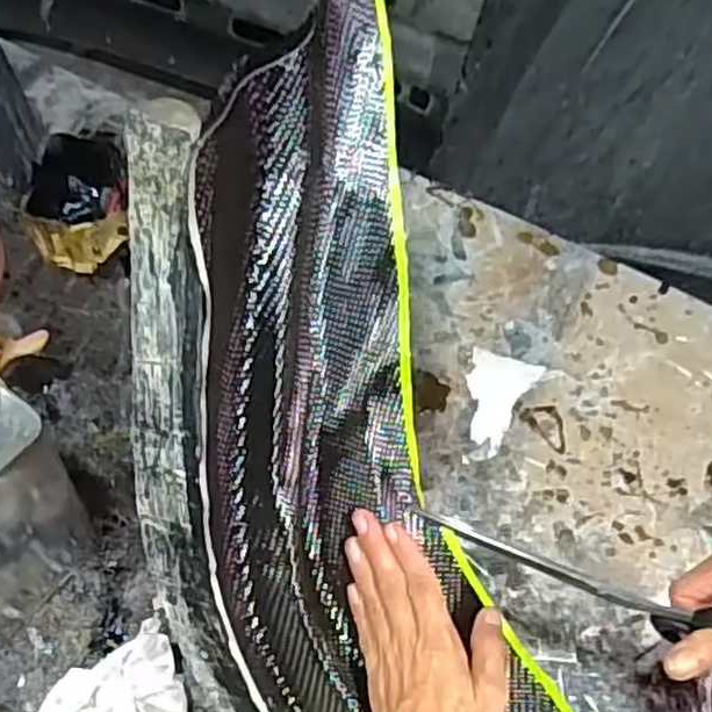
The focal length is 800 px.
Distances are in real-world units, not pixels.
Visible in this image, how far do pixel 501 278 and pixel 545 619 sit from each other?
35.2cm

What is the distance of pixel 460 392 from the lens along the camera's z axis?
81.4 centimetres

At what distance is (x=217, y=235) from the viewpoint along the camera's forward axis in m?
0.405

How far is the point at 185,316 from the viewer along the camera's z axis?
16.28 inches

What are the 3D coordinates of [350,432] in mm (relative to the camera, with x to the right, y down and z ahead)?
(-5, 51, 498)

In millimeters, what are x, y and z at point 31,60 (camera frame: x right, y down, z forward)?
(-385, -332, 1000)

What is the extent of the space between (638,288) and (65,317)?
0.587 metres

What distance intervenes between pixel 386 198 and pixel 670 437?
44.1 centimetres

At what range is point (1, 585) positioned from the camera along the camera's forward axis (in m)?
0.674

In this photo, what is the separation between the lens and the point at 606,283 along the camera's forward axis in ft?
2.846

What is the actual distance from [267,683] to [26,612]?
13.03 inches

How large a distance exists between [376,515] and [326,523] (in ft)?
0.110

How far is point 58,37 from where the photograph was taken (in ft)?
6.291

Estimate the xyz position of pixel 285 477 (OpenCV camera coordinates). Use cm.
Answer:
(-4.4, 7.6, 47.4)

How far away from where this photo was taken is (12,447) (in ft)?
1.725

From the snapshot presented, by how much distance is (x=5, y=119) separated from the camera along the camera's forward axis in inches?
33.31

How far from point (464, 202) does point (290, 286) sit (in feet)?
1.597

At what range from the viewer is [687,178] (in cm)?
144.2
